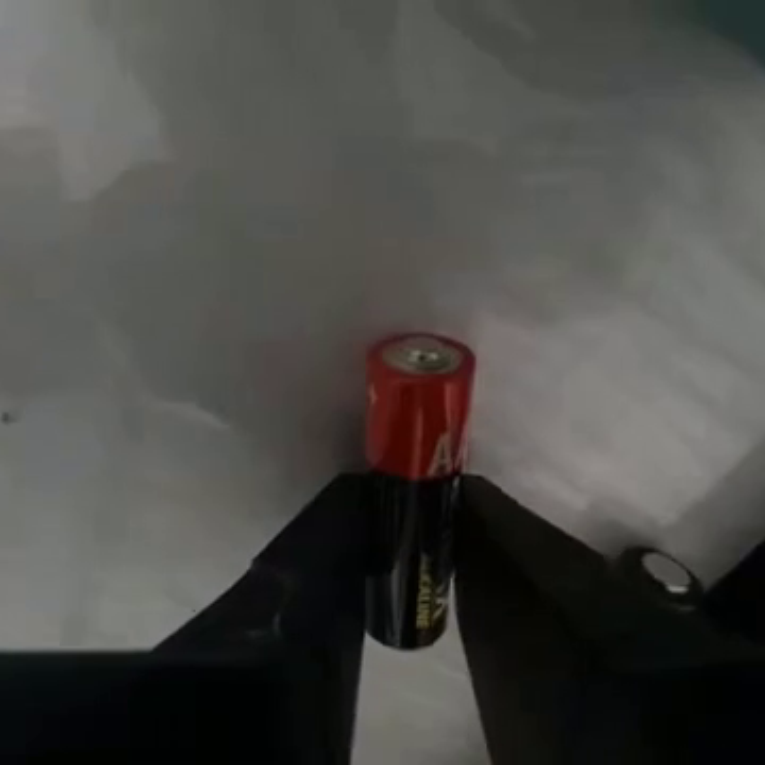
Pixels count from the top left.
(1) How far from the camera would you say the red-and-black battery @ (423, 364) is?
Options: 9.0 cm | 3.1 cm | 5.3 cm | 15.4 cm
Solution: 9.0 cm
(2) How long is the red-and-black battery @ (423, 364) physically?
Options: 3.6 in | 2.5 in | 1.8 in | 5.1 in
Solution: 1.8 in
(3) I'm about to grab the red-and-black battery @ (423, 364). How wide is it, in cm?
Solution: 1.2 cm
